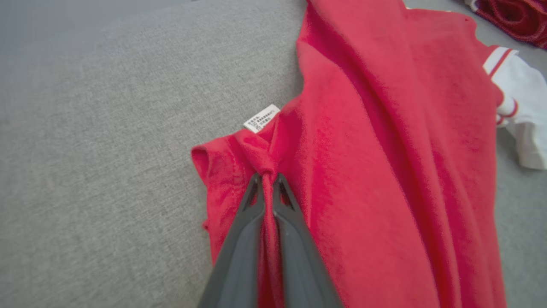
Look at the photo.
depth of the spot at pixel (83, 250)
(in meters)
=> 0.090 meters.
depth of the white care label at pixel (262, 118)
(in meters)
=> 0.134 meters.
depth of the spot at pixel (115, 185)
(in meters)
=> 0.105 meters.
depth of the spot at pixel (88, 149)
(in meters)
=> 0.113 meters.
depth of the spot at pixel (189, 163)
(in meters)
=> 0.115 meters.
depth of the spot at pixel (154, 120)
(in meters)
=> 0.127 meters.
